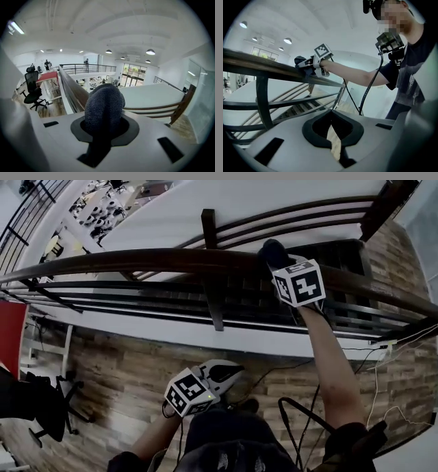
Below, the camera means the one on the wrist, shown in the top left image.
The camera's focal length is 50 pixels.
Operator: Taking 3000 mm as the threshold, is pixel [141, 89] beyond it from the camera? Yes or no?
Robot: no
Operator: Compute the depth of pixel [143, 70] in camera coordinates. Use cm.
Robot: 569.5 cm
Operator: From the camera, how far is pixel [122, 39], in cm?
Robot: 292.6 cm
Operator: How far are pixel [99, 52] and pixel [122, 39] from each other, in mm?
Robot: 2776 mm
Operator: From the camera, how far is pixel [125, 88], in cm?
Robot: 161.3 cm
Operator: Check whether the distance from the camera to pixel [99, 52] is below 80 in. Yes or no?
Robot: no
